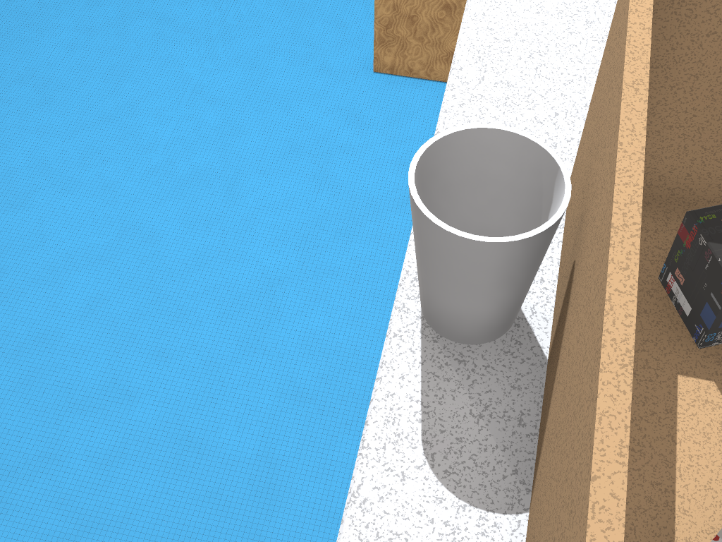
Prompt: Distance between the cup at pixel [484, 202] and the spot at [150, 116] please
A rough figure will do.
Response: Approx. 157 cm

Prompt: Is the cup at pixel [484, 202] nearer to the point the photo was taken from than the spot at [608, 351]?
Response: No

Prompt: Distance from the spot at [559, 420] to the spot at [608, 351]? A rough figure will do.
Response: Approx. 9 cm

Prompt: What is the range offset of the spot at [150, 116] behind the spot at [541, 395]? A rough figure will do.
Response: Approx. 147 cm

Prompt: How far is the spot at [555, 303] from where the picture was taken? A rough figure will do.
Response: Approx. 51 cm

